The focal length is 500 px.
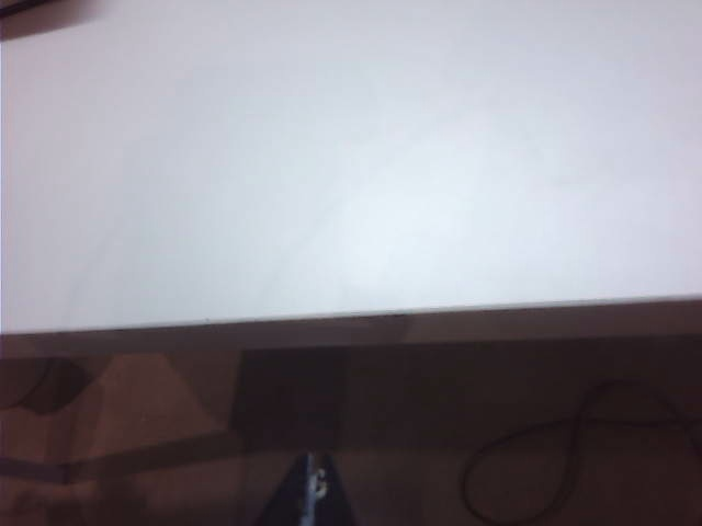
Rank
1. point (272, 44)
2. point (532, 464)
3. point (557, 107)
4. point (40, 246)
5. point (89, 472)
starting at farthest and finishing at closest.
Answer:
1. point (89, 472)
2. point (532, 464)
3. point (272, 44)
4. point (40, 246)
5. point (557, 107)

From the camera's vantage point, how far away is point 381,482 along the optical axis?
0.840 metres

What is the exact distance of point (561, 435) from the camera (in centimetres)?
80.6

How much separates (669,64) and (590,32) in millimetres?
30

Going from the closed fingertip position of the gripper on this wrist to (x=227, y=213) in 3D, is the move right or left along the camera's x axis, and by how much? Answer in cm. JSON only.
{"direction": "left", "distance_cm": 3.8}

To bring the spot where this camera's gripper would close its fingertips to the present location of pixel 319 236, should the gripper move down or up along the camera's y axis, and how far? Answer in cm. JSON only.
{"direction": "up", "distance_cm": 4.6}

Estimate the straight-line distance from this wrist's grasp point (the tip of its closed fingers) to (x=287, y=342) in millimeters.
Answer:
77

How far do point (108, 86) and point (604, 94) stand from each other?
214 mm

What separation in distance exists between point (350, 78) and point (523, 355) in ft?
2.552

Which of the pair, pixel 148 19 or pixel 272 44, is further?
pixel 148 19

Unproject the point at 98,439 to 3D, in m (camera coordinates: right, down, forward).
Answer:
(-0.526, 0.363, 1.018)

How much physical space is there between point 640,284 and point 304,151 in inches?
4.66

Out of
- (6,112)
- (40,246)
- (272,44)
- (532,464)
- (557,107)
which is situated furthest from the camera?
(532,464)

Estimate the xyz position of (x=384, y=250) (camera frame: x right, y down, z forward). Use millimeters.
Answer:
(9, -4, 157)

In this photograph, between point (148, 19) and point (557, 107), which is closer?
point (557, 107)

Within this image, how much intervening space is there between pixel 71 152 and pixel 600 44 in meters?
0.217

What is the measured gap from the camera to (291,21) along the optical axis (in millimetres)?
225

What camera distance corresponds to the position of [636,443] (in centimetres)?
77.6

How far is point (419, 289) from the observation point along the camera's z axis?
148 millimetres

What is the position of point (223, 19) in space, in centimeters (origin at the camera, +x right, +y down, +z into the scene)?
(-6.4, -11.6, 23.9)

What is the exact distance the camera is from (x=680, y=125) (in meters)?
0.152

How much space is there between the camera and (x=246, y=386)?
3.229 feet

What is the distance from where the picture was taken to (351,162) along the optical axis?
0.178 m

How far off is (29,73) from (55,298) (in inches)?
5.90

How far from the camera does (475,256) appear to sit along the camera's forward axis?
149 mm

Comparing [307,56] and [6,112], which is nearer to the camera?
[307,56]

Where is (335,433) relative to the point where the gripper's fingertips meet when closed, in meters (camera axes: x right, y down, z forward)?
(-0.031, 0.272, 0.801)
